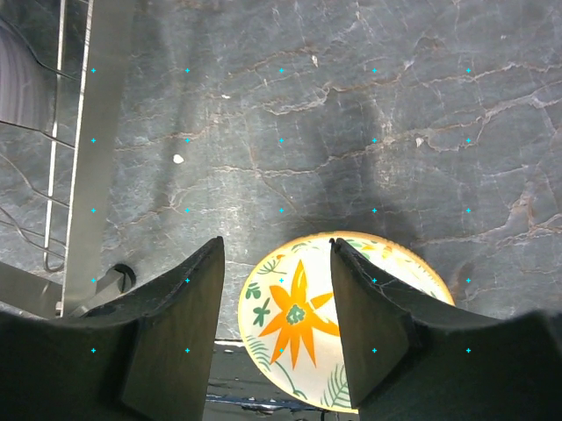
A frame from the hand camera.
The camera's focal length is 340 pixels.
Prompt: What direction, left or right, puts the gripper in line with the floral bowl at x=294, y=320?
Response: Right.

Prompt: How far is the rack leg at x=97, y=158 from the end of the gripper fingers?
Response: ~10.7cm.

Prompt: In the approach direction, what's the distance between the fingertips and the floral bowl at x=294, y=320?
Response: ~0.9cm.

